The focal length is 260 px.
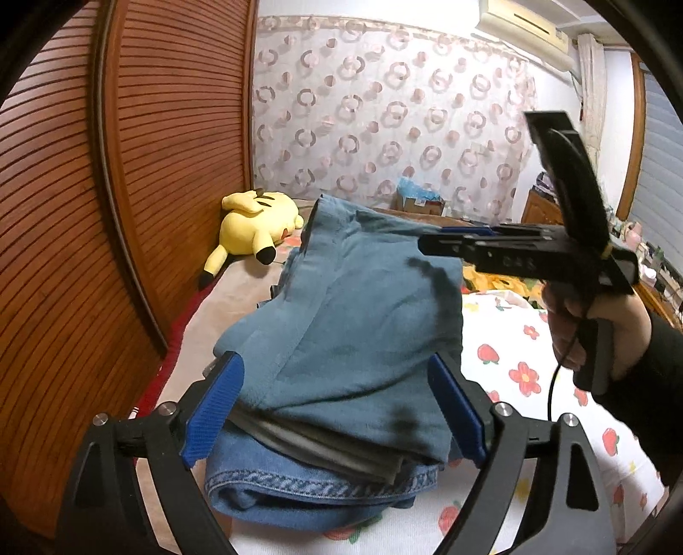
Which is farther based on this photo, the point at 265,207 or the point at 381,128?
the point at 381,128

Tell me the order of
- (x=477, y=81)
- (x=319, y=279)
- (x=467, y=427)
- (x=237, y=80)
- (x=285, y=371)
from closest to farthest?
(x=467, y=427), (x=285, y=371), (x=319, y=279), (x=237, y=80), (x=477, y=81)

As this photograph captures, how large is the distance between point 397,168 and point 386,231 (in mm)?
1891

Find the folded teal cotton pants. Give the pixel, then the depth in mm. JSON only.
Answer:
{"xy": [342, 325], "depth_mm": 164}

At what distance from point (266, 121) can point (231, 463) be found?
2202 mm

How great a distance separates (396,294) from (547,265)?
105 mm

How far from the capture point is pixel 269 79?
1.534 m

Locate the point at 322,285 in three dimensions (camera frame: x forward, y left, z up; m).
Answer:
(0.194, 0.009, 0.002)

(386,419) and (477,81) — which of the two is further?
(477,81)

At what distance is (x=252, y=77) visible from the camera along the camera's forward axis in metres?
0.849

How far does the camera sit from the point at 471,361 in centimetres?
28.5

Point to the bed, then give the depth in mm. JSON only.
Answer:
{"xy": [534, 342], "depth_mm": 310}

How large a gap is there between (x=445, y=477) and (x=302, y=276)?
0.710 feet

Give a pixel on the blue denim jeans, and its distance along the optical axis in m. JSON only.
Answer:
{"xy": [316, 483], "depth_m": 0.109}

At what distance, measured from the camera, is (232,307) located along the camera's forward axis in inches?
25.76

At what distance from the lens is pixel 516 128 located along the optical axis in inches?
56.72

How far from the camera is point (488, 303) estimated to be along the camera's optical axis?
37.6 centimetres

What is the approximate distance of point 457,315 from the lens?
0.560 ft

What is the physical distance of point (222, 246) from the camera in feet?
2.920

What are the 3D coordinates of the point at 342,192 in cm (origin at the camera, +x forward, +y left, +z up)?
(201.8, -5.8, 76.4)
